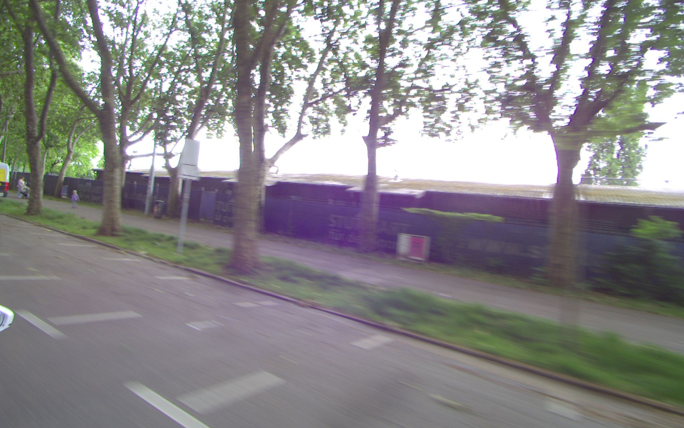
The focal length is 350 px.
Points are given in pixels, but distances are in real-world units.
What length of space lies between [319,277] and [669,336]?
766cm

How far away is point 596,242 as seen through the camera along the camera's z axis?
1214 cm

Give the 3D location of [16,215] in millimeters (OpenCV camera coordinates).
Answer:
(-15184, -338, 16326)

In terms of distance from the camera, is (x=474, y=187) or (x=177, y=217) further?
(x=177, y=217)

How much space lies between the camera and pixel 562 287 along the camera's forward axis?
440 inches

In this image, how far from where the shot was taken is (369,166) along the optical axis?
49.4ft

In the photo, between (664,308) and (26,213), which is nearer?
(664,308)

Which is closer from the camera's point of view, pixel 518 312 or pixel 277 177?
pixel 518 312

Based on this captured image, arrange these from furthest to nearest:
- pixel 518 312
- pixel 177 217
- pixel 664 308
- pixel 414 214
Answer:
pixel 177 217
pixel 414 214
pixel 664 308
pixel 518 312

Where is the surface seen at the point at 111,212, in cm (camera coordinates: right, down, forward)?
(-861, -40, 1305)

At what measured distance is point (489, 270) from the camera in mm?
13835

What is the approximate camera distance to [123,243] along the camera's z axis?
1207 centimetres

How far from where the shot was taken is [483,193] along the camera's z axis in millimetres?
18446

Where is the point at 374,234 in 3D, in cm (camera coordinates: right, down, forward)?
(134, 45, 1526)

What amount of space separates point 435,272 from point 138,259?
30.9 feet

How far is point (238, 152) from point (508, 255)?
10.6 meters

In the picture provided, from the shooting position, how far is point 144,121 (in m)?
34.7

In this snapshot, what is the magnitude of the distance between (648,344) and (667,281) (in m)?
6.78

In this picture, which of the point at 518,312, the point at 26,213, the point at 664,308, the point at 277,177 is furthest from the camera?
the point at 277,177

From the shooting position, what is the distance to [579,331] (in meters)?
6.61

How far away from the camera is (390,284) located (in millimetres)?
8970

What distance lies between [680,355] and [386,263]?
28.5 feet

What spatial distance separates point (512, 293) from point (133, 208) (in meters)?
27.5
